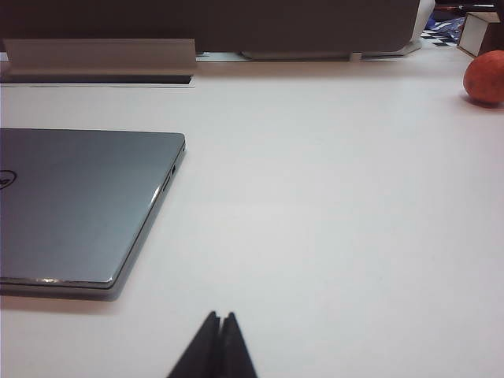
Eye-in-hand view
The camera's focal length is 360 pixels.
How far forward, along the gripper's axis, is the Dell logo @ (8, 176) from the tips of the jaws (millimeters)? 239 millimeters.
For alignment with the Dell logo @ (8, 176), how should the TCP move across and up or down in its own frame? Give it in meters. Left 0.240 meters, down 0.093 meters.
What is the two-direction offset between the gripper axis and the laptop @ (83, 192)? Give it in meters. Left 0.156 meters, down 0.096 meters.
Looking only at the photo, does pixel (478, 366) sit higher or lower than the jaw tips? Lower.
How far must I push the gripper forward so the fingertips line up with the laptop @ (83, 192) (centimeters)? 21.6 centimeters.
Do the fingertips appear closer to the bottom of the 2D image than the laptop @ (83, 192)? Yes.
